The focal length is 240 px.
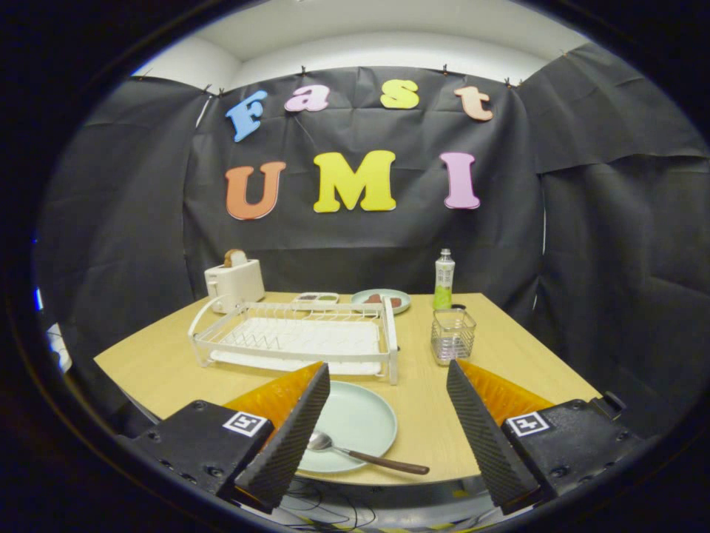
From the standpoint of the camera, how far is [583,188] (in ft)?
1.785

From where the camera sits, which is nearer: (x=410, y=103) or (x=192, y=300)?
(x=410, y=103)

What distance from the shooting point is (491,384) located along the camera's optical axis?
0.094 metres

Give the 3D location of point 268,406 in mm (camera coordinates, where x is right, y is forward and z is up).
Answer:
(-44, 87, -73)

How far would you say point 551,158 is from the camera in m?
0.687

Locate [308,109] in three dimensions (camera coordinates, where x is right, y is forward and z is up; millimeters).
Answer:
(-265, 898, 867)

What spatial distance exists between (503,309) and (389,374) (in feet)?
2.825

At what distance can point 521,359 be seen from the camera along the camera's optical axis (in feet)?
1.197

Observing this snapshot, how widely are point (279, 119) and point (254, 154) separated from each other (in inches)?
9.38

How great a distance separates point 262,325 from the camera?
59.7 centimetres

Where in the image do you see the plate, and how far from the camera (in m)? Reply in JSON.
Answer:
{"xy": [355, 422], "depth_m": 0.266}

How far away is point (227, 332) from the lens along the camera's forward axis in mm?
530

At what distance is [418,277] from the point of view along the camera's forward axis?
100.6 centimetres

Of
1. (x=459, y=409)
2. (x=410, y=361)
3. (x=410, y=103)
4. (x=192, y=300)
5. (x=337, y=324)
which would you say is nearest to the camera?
(x=459, y=409)

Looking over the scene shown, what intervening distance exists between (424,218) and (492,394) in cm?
95.4

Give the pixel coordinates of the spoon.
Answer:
[362,453]

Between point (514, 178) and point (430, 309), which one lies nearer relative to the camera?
point (430, 309)

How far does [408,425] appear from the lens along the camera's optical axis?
9.98 inches

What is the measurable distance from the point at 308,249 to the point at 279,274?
7.59 inches
